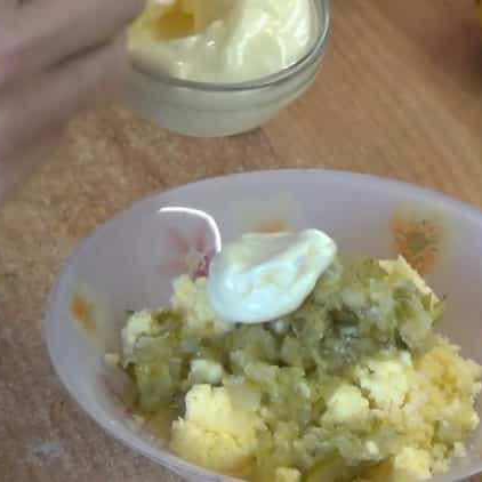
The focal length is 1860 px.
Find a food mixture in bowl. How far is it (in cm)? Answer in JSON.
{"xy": [302, 368], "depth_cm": 61.8}
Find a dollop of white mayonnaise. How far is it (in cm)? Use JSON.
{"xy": [267, 274], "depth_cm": 61.6}
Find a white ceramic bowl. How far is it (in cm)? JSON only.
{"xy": [360, 221], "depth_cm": 69.3}
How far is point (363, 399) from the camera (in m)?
0.615
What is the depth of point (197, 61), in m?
0.653
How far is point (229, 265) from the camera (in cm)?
62.4
